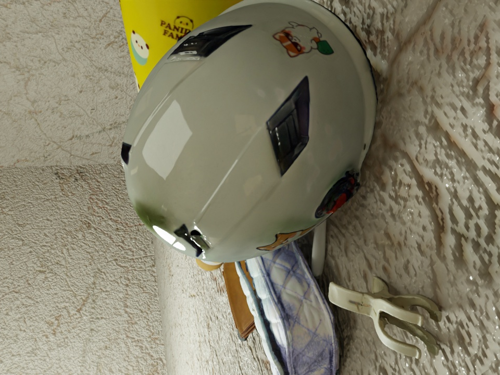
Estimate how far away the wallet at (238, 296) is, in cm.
77.3
